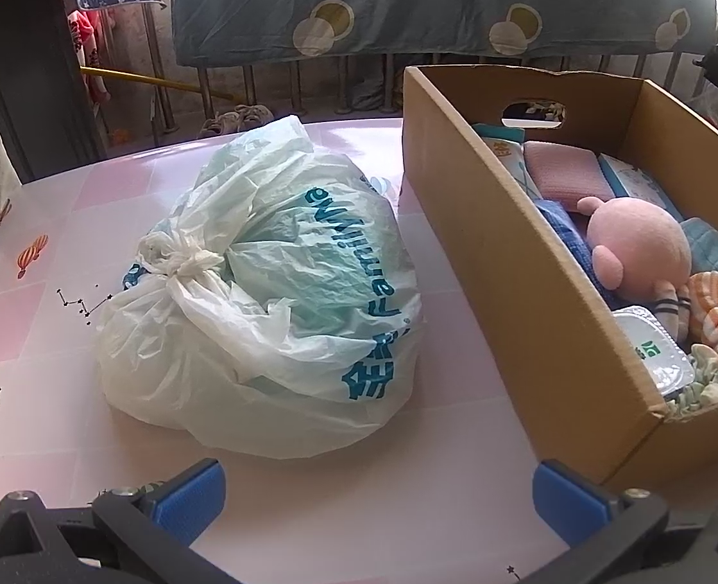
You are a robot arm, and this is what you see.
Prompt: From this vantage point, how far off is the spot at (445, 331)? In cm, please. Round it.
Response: About 34 cm.

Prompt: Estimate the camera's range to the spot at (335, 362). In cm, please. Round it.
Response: About 26 cm.

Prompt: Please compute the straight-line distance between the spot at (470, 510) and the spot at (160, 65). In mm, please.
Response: About 1616 mm.

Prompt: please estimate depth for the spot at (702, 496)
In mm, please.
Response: About 238 mm.

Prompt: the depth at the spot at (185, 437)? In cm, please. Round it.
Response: About 29 cm.

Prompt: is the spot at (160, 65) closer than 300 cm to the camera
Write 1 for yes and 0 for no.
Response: 1

